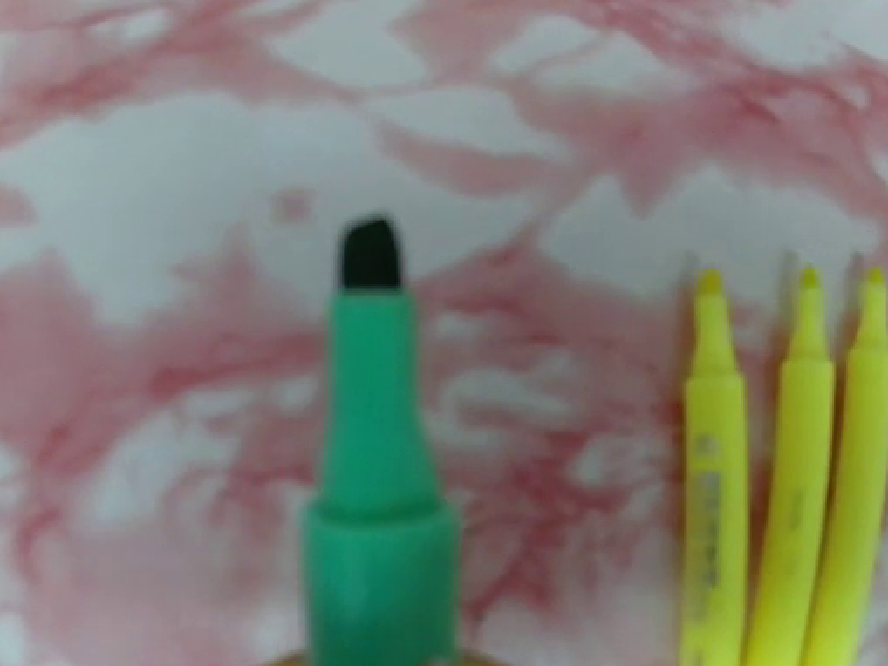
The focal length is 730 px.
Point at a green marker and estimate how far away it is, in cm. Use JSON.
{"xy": [381, 523], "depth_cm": 5.5}
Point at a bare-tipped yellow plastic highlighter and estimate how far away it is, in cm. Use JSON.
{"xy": [803, 436], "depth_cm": 15.4}
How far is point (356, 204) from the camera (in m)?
0.164
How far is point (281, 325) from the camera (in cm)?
15.8
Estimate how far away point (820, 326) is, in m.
0.162
